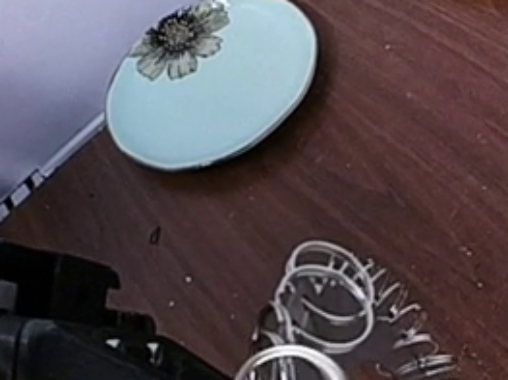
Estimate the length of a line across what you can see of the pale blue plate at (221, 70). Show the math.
True size ≈ 19.7 cm
Edge pixels: (110, 132), (313, 30)
Size in pixels = √((313 − 110)² + (132 − 30)²) = 227 px
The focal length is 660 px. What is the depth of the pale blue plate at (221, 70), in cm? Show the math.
Depth = focal length × true size ÷ size in pixels = 660 × 19.7 ÷ 227 = 57.3 cm
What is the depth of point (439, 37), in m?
0.522
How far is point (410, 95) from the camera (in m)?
0.504
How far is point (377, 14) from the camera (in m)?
0.553
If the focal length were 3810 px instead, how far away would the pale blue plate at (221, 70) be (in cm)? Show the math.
Depth = focal length × true size ÷ size in pixels = 3810 × 19.7 ÷ 227 = 330.6 cm
